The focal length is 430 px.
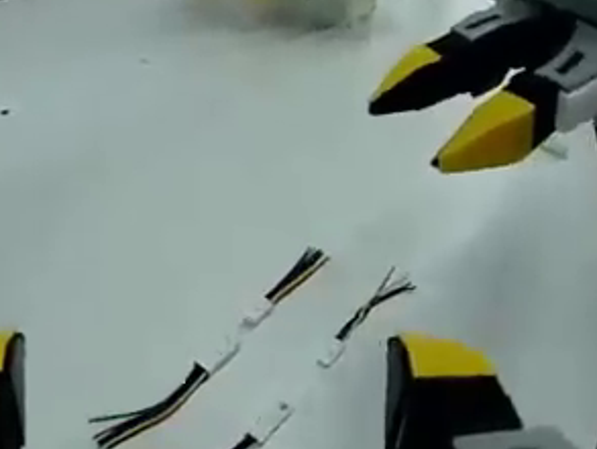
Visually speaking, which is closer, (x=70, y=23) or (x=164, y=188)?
(x=164, y=188)

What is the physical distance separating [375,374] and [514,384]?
9.5cm

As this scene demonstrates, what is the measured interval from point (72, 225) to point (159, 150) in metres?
0.119

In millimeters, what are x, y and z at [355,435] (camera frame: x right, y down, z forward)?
(34, 111, 205)

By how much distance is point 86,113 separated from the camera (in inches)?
15.38

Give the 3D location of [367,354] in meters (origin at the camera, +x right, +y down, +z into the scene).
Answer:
(0.043, 0.077, 0.245)

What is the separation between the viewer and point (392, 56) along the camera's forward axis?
658 millimetres

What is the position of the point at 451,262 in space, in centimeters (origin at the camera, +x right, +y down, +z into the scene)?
(11.7, 3.2, 31.3)

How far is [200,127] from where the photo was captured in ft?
1.321

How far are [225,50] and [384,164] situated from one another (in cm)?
32.1

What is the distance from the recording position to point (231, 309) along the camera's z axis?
0.254 m

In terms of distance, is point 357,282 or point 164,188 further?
point 164,188

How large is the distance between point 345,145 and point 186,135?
155 millimetres

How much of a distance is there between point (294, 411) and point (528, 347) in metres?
0.166

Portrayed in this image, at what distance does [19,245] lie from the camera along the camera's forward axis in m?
0.250

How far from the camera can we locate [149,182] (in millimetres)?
328

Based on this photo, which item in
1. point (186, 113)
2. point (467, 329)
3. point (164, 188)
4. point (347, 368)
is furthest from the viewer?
point (186, 113)

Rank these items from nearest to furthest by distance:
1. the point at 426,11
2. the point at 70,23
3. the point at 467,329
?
the point at 467,329, the point at 70,23, the point at 426,11

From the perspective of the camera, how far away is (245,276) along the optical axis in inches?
10.85

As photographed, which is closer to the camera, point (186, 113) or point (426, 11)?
point (186, 113)

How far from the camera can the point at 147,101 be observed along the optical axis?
43.0 centimetres

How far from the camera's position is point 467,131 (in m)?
0.169

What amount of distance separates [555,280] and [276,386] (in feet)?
0.794
